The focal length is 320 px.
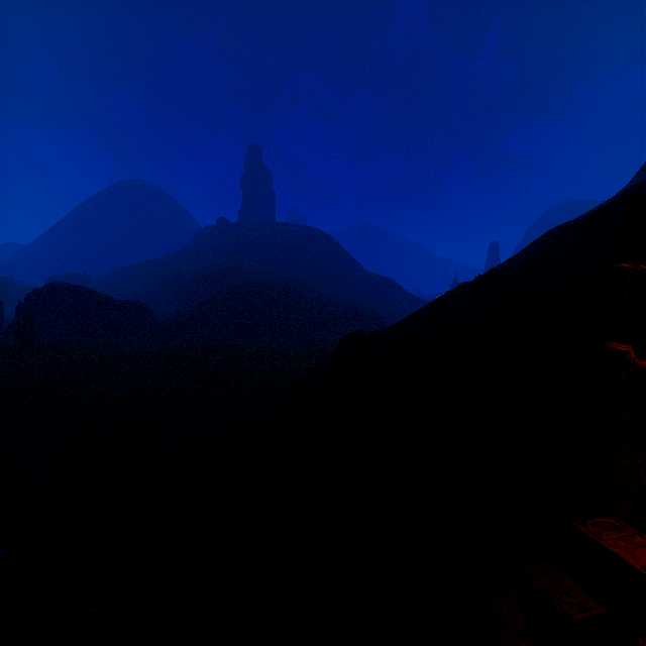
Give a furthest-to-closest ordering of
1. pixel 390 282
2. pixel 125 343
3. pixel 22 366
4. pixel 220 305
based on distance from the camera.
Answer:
pixel 390 282 → pixel 220 305 → pixel 125 343 → pixel 22 366

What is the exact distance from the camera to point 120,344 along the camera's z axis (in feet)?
81.4

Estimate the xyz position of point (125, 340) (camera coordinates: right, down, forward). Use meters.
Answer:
(-17.08, 1.53, 27.95)

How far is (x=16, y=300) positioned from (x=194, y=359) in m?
61.9

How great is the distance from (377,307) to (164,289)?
1437 inches

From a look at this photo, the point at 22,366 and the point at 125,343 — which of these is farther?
the point at 125,343

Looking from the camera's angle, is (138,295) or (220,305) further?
(138,295)

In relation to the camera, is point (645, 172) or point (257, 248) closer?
point (645, 172)

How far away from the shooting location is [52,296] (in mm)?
29953

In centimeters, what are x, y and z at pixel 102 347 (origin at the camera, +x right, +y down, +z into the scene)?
(-1613, 181, 2362)

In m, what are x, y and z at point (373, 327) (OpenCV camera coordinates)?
(7.15, 0.64, 45.28)

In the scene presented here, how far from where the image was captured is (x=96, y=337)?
29.2 metres

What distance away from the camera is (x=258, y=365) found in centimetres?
1973

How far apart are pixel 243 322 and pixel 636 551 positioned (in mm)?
34218

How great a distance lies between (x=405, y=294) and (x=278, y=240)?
32507 mm

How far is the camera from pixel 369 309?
4738 cm

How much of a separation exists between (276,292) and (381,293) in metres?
28.8

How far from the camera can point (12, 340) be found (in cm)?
2566

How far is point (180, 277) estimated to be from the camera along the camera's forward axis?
187 ft

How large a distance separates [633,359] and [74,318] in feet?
122

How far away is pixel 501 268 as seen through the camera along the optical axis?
1638 centimetres

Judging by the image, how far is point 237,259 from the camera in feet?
201

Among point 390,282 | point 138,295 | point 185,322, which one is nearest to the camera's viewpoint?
point 185,322
